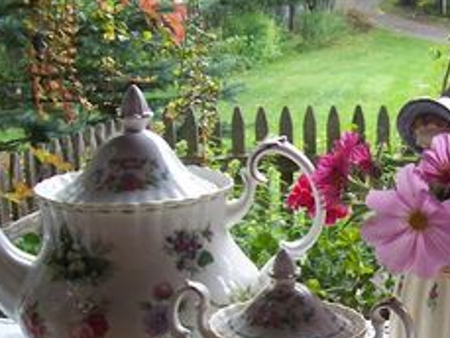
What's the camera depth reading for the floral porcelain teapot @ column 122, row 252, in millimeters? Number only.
825
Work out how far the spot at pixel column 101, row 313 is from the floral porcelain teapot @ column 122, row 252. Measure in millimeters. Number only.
39
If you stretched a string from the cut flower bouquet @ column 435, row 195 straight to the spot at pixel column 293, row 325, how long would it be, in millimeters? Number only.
135
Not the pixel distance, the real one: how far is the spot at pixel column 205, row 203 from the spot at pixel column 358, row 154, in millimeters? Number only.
104
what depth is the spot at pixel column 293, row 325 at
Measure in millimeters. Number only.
765
